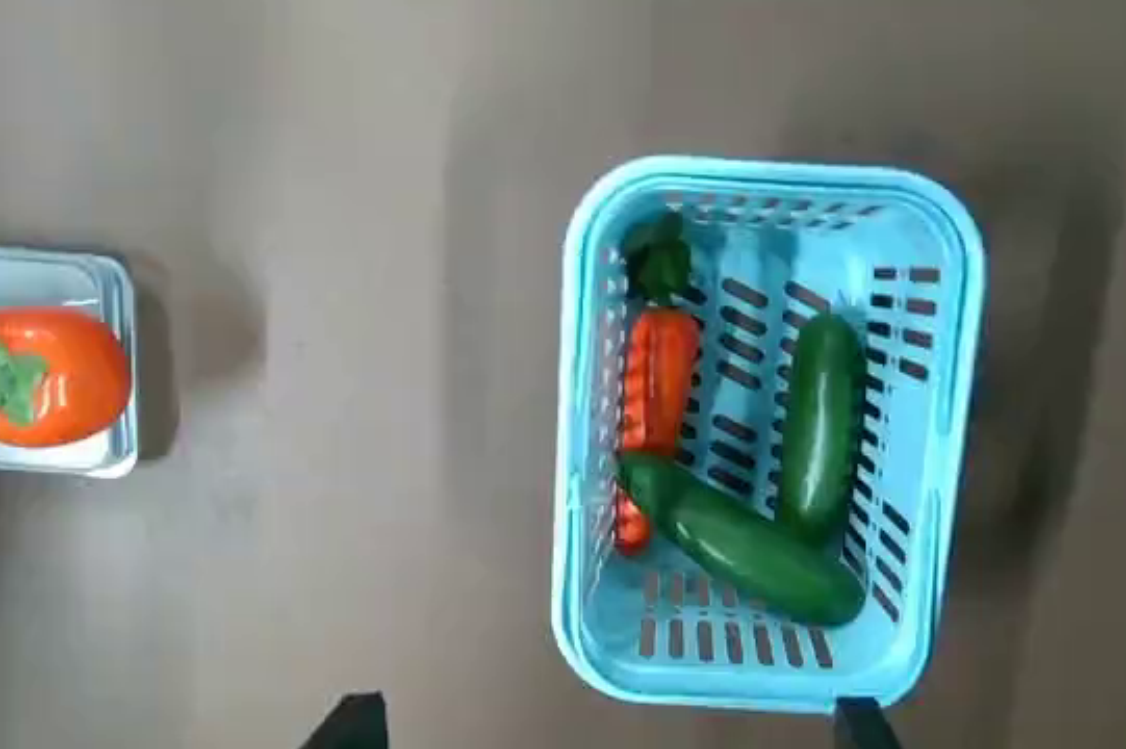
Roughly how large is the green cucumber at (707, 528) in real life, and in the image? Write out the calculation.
Real size: about 16.5 cm
Edge pixels: (618, 475), (854, 616)
Size in the image = sqrt((854 - 618)^2 + (616 - 475)^2) = 275 px
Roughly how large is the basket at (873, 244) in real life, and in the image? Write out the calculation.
Real size: about 27.6 cm
Edge pixels: (751, 707), (779, 163)
Size in the image = sqrt((779 - 751)^2 + (707 - 163)^2) = 545 px
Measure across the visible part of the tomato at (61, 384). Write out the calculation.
Real size: about 7.8 cm
Edge pixels: (61, 308), (61, 444)
Size in the image = 444 - 308 = 136 px
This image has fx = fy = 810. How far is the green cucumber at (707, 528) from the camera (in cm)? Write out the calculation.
Distance from the camera = focal length * real size / size in the image = 810 * 16.5 / 275 = 48.6 cm
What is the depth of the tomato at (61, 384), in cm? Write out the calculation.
Distance from the camera = focal length * real size / size in the image = 810 * 7.8 / 136 = 46.5 cm
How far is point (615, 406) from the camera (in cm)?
49.4
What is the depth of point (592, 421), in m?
0.416
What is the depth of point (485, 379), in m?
0.544
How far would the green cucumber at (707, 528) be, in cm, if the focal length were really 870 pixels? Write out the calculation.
Distance from the camera = focal length * real size / size in the image = 870 * 16.5 / 275 = 52.2 cm
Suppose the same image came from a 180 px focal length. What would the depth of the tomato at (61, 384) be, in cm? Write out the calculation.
Distance from the camera = focal length * real size / size in the image = 180 * 7.8 / 136 = 10.3 cm
